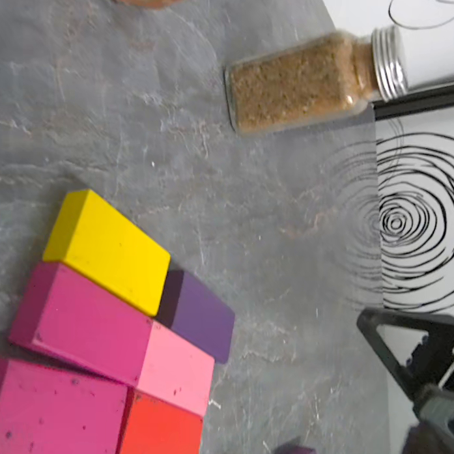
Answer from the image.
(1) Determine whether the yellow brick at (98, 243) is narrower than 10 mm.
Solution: no
